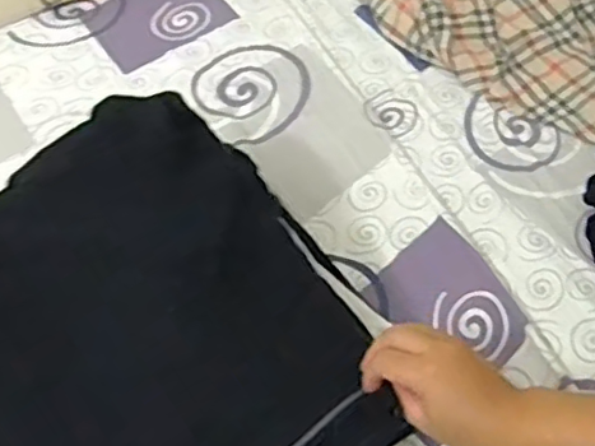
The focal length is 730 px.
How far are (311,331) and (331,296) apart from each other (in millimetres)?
35

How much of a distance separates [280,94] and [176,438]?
0.43 m

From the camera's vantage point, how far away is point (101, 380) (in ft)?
1.88

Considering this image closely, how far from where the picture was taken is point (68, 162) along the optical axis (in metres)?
0.60

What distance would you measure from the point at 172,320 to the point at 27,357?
9.9 cm

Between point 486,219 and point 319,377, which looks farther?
point 486,219

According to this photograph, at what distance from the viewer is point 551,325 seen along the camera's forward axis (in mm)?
647

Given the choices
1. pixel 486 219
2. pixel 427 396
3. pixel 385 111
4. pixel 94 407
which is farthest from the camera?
pixel 385 111

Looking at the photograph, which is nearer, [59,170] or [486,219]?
[59,170]

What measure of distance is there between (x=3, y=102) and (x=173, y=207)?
15.37 inches

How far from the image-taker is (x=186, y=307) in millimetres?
600

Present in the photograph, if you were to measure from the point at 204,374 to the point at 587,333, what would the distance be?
33.4cm

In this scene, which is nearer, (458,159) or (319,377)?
(319,377)

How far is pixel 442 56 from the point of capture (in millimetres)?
856

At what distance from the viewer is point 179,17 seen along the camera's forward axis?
3.184ft

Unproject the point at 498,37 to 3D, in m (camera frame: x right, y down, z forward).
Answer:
(0.251, -0.232, 0.867)

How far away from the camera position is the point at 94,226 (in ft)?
1.98

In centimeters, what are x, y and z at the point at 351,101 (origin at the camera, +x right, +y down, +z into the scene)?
(6.3, -14.1, 83.5)

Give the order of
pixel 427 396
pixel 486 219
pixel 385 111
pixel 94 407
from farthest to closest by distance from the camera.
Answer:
pixel 385 111, pixel 486 219, pixel 94 407, pixel 427 396

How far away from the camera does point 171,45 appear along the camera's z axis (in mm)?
942

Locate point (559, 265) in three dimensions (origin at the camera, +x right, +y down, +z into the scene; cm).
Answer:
(25.5, 4.3, 68.0)

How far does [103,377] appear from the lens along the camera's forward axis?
0.57 meters

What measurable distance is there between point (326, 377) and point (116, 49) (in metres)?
0.55
